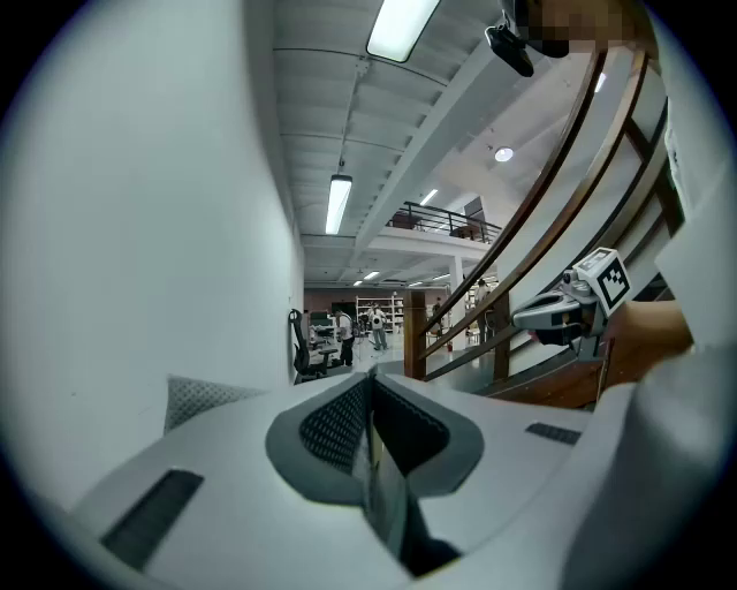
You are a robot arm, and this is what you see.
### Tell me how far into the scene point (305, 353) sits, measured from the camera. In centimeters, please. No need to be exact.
~197 centimeters

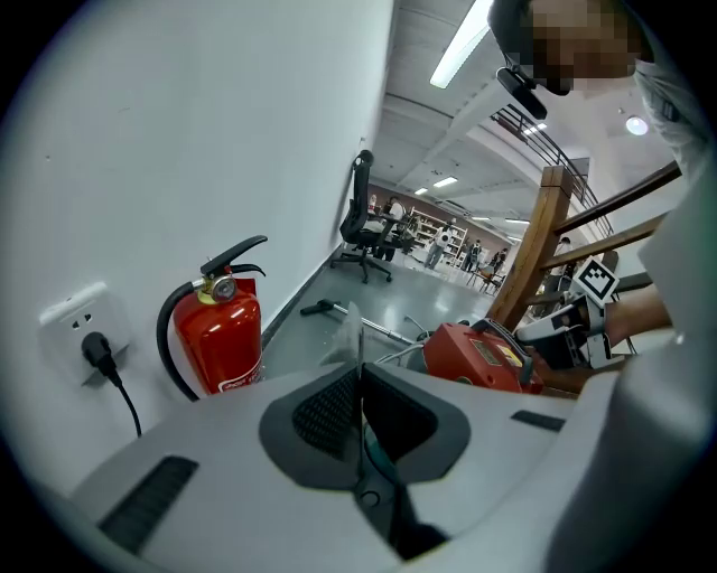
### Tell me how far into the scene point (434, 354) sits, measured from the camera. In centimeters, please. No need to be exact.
~25 centimeters

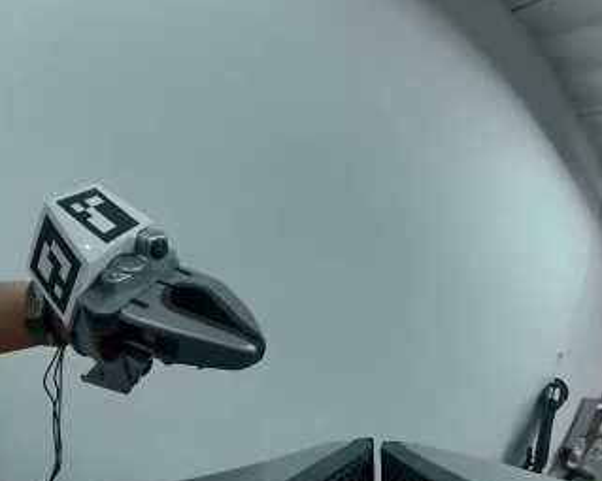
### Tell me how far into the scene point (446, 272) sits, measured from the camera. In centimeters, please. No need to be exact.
~81 centimeters

